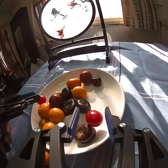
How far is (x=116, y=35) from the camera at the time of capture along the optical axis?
2.786 ft

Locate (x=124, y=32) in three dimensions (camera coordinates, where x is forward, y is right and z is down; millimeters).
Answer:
(769, 473, -633)

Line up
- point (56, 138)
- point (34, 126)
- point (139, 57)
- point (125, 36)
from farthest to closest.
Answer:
1. point (125, 36)
2. point (139, 57)
3. point (34, 126)
4. point (56, 138)

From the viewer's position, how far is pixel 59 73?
380mm

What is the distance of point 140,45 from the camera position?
42.0cm

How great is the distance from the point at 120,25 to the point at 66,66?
865 millimetres

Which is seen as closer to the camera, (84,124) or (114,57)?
(84,124)

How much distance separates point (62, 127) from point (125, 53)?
43.4cm

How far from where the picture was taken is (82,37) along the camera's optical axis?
1017mm

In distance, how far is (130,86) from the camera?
206mm

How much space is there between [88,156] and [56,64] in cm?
49.9

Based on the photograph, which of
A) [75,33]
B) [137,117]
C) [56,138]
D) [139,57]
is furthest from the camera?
[75,33]

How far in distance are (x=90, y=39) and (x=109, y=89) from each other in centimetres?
28.4

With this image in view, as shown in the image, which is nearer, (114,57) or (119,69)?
(119,69)

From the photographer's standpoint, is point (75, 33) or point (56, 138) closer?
point (56, 138)

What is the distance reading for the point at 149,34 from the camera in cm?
60.6

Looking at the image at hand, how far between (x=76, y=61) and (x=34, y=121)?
0.354m

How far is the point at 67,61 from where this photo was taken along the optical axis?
0.462 m

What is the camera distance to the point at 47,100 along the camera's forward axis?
25.6 cm

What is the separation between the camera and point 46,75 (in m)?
0.415

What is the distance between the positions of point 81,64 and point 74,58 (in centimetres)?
9.0

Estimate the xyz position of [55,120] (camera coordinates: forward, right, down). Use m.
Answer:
(0.164, -0.064, 0.078)

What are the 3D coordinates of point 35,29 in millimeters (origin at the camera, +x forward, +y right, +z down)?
(841, -718, -779)
